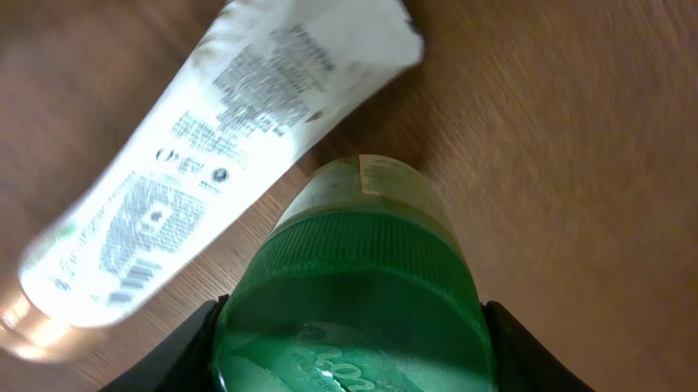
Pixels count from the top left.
how should u move the fingers to reach the green-lidded jar (side, height, depth)
In centimeters, please. No need to be exact. Don't use digits.
Zero centimetres to the right, two centimetres up, two centimetres back.

